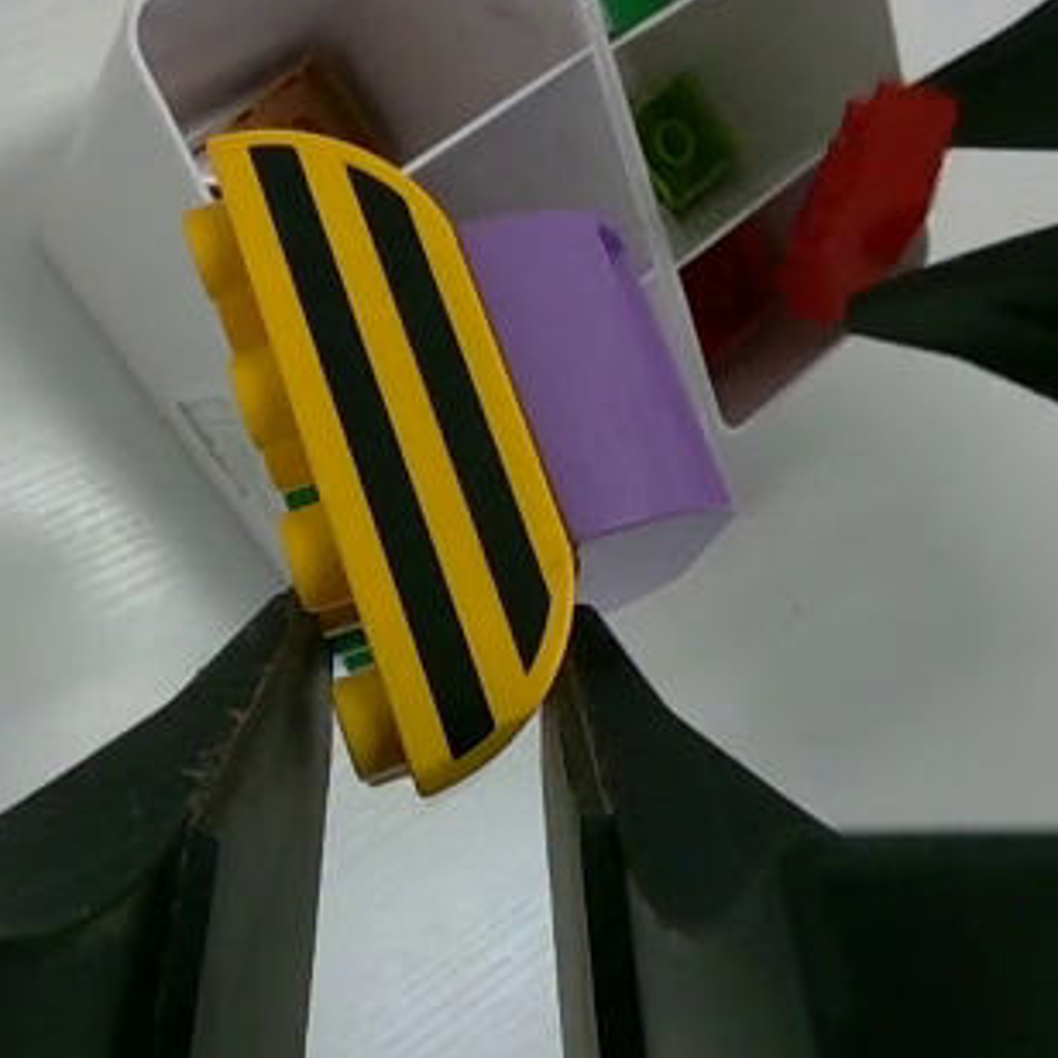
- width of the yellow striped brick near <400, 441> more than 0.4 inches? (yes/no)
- Yes
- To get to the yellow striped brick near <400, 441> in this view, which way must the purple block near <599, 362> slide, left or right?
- Left
